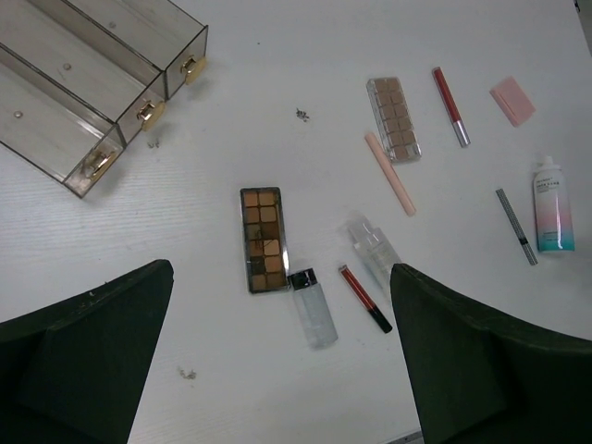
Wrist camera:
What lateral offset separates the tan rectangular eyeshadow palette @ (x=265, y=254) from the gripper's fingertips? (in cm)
left 2.8 centimeters
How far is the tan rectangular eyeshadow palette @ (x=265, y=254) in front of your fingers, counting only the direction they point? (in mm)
173 millimeters
